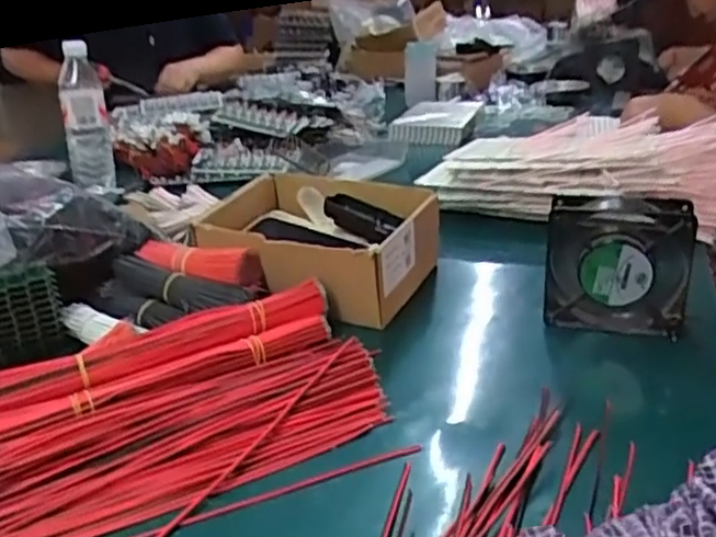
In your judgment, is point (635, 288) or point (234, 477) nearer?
point (234, 477)

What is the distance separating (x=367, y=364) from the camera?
0.588 meters

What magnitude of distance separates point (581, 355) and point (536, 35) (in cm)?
161.8

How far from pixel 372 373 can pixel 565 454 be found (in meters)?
0.164

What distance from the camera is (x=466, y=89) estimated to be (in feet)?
6.121

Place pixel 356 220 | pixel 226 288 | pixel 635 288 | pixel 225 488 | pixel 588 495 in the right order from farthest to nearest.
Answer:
pixel 356 220, pixel 226 288, pixel 635 288, pixel 225 488, pixel 588 495

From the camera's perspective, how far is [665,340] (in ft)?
2.052

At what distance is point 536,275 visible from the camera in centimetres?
76.7

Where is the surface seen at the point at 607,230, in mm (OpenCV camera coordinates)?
(215, -33, 607)

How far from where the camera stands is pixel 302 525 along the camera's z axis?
0.464m

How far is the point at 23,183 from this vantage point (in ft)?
2.319

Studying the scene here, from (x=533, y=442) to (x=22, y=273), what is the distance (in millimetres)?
490

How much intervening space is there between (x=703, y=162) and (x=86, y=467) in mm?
704

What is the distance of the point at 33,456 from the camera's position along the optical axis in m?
0.506

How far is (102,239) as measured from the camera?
756mm

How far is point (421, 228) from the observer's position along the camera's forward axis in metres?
0.701

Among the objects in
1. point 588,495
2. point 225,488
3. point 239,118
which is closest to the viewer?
point 588,495

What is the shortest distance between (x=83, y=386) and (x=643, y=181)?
619mm

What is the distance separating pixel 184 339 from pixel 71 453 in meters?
0.139

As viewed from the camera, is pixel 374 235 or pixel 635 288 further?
pixel 374 235

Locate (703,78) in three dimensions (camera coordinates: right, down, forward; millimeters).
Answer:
(561, -309, 1146)

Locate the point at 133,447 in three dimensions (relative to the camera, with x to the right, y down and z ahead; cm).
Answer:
(-16.5, 13.2, 51.7)

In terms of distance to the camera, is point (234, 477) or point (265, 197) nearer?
point (234, 477)
